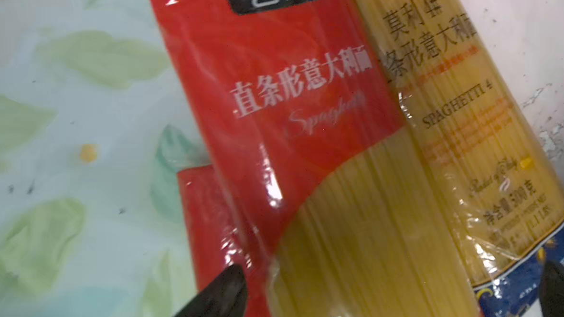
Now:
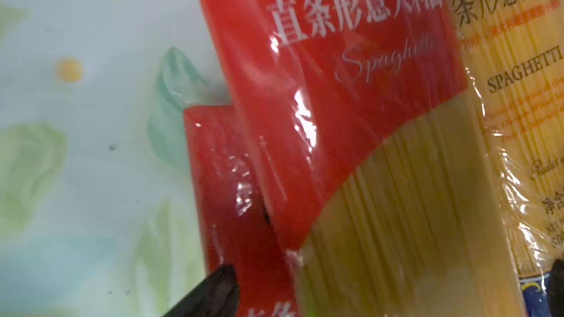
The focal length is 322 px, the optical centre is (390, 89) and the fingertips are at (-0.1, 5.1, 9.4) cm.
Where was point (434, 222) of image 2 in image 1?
[376, 237]
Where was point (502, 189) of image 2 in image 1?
[448, 208]
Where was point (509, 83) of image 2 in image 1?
[441, 119]
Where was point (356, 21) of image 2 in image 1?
[299, 90]
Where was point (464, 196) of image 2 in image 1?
[404, 214]
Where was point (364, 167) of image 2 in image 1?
[313, 199]
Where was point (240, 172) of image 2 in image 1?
[222, 216]
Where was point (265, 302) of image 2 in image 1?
out of view
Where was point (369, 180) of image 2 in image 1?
[318, 208]
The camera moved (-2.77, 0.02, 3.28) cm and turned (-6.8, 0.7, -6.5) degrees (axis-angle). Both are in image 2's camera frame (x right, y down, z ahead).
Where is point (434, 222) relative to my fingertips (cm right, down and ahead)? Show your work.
Match in image 1: (376, 237)
Lens distortion: small
With the camera's turn undone = (376, 237) rotated by (6.8, -0.7, 6.5) degrees = (359, 190)
Parallax in x = 359 - 434 = -75 px
Pixels from centre = 359 - 390 = -31 px
Depth = (focal length · move right - pixels from centre · move ahead) / parallax = (322 · (-2.77) - (-31) · 3.28) / (-75) = (-891.94 - (-101.68)) / (-75) = -790.26 / (-75) = 10.5 cm
Right of the camera ≈ 1.4 cm
Down from the camera ≈ 4.0 cm
Offset = (right, down, depth) - fingertips = (1.4, 4.0, 10.5) - (-0.1, 5.1, 9.4) = (1.5, -1.1, 1.1) cm
Would closing now pinch that exact spot? maybe
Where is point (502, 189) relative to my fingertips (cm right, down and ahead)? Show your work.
Match in image 1: (448, 208)
Lens distortion: small
With the camera's turn undone = (448, 208) rotated by (6.8, -0.7, 6.5) degrees = (431, 171)
Parallax in x = 431 - 502 = -71 px
Pixels from centre = 431 - 390 = 41 px
Depth = (focal length · move right - pixels from centre · move ahead) / parallax = (322 · (-2.77) - 41 · 3.28) / (-71) = (-891.94 - 134.48) / (-71) = -1026.42 / (-71) = 14.5 cm
Right of the camera ≈ 5.1 cm
Down from the camera ≈ 4.2 cm
Offset = (right, down, depth) - fingertips = (5.1, 4.2, 14.5) - (-0.1, 5.1, 9.4) = (5.2, -0.9, 5.1) cm
Would closing now pinch that exact spot? no
